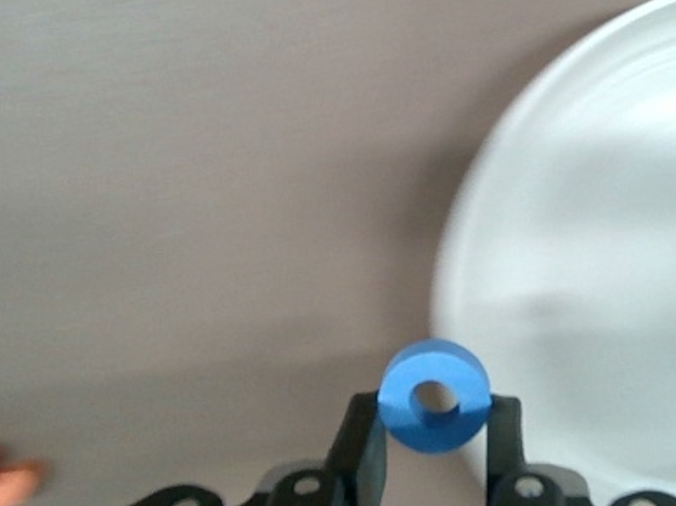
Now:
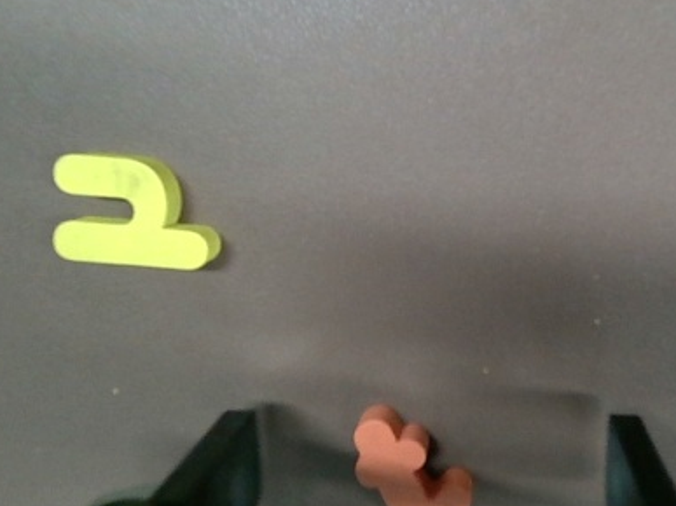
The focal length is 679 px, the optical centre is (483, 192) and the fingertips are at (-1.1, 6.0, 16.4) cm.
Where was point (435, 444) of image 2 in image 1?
[4, 449]
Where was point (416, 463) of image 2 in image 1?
out of view
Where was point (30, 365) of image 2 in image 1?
out of view
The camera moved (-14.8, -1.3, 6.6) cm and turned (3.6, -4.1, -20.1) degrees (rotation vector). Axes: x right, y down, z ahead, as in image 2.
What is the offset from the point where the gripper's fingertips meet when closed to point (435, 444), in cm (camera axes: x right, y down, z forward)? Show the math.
In image 1: (4, 449)
Lens distortion: small
Corrected for the turn = (4, 449) rotated by (-3.6, 4.1, 20.1) degrees = (2, 316)
Shift in x = 2 - 435 = -433 px
Pixels from centre = 2 - 483 = -481 px
Depth = (focal length * move right - pixels from centre * move ahead) / shift = (679 * (-14.8) - (-481) * 6.6) / (-433) = (-10049.2 - (-3174.6)) / (-433) = -6874.6 / (-433) = 15.9 cm
Right of the camera = (x - centre x) * depth / focal length = (435 - 483) * 15.9 / 679 = -1.1 cm
Down from the camera = (y - centre y) * depth / focal length = (444 - 192) * 15.9 / 679 = 5.9 cm
From the fingertips = (right, down, depth) - fingertips = (-1.1, 5.9, 15.9) - (-1.1, 6.0, 16.4) = (0.0, -0.1, -0.5) cm
Would closing now pinch that exact spot? yes
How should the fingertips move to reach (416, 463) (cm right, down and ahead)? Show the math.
In image 1: out of view, so can't triangulate
Depth by eye ~ 15.1 cm
Right of the camera = (x - centre x) * depth / focal length = (416 - 483) * 15.1 / 679 = -1.5 cm
Down from the camera = (y - centre y) * depth / focal length = (463 - 192) * 15.1 / 679 = 6.0 cm
From the fingertips = (right, down, depth) - fingertips = (-1.5, 6.0, 15.1) - (-1.1, 6.0, 16.4) = (-0.4, 0.0, -1.3) cm
Would closing now pinch that exact spot? yes
